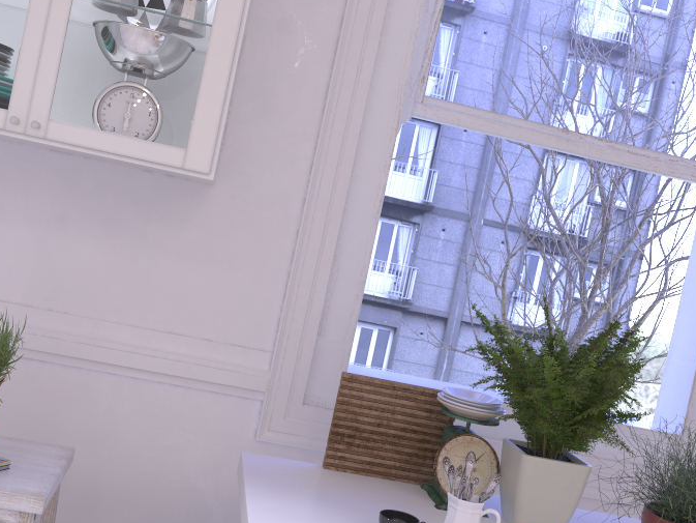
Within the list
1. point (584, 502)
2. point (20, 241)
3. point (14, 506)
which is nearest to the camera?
point (14, 506)

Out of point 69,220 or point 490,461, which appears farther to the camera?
point 69,220

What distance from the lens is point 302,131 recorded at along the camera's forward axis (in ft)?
8.07

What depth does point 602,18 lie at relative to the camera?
271 centimetres

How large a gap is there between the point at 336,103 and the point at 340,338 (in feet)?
2.10

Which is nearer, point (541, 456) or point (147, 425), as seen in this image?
point (541, 456)

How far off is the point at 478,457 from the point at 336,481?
0.33 meters

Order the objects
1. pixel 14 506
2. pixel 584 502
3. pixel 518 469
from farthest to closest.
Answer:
pixel 584 502
pixel 518 469
pixel 14 506

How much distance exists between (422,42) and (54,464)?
1497 mm

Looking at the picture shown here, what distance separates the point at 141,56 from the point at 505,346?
3.30ft

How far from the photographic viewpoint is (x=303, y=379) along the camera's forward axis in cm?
250

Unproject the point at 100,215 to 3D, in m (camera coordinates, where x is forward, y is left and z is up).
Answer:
(2.40, 0.64, 0.12)

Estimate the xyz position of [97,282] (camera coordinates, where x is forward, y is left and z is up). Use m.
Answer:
(2.41, 0.66, -0.05)

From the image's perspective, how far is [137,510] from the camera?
2454 mm

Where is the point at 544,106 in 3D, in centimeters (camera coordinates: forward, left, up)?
(270, -58, 46)

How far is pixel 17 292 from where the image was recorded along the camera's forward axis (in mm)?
2378

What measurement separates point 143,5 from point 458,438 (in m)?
1.19

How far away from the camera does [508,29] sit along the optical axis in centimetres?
267

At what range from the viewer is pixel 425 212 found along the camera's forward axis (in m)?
5.93

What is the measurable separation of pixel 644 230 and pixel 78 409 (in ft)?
15.3

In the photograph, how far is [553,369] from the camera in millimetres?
1912

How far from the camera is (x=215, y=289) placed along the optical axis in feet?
8.04

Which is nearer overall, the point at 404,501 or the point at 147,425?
the point at 404,501
